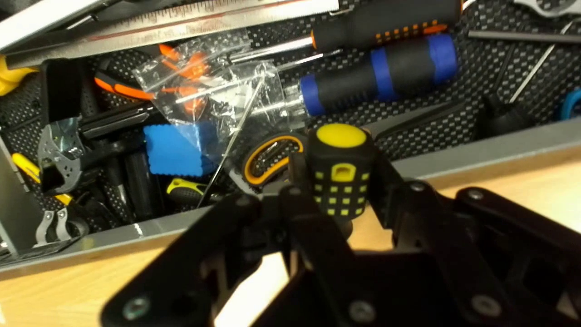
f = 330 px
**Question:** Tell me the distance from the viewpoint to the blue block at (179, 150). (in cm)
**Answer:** 29.8 centimetres

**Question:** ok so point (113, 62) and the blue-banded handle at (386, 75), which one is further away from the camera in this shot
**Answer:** point (113, 62)

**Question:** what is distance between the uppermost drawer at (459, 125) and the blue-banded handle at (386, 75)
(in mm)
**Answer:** 78 millimetres

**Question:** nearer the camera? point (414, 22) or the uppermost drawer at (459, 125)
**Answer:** point (414, 22)

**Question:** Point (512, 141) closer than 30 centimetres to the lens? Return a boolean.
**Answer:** true

